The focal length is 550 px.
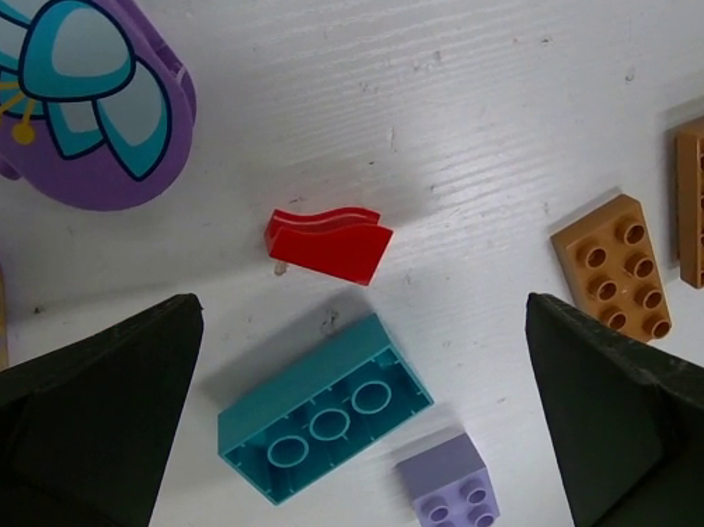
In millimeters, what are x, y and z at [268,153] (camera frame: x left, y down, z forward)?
(24, -32, 158)

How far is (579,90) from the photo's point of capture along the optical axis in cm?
17.0

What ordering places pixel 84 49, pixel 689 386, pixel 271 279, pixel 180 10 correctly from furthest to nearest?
pixel 271 279 > pixel 180 10 > pixel 84 49 > pixel 689 386

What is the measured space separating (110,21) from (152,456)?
9.1 centimetres

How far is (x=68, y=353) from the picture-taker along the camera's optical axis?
0.104 meters

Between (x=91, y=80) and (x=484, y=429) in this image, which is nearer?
(x=91, y=80)

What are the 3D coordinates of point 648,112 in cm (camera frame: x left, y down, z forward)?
(-10.1, -5.1, 17.9)

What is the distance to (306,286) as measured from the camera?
0.179 meters

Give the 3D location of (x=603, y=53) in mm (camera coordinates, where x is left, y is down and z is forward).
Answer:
(-80, -66, 167)

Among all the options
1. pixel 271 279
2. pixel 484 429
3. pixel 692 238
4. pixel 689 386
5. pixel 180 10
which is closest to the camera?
pixel 689 386

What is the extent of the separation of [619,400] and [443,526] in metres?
0.147

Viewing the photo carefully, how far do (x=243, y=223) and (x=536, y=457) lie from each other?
6.64 inches

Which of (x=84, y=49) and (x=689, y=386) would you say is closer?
(x=689, y=386)

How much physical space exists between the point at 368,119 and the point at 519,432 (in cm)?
15.0

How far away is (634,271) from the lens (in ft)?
0.626

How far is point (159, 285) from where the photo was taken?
0.168 m

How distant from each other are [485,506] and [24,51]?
0.690 ft

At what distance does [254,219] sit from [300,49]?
0.050 meters

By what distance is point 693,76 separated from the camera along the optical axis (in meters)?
0.177

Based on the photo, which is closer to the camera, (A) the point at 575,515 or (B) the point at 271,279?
(A) the point at 575,515

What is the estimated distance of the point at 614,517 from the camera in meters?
0.094

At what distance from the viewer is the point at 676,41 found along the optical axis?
0.558 ft

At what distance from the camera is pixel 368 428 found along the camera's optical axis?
184 mm
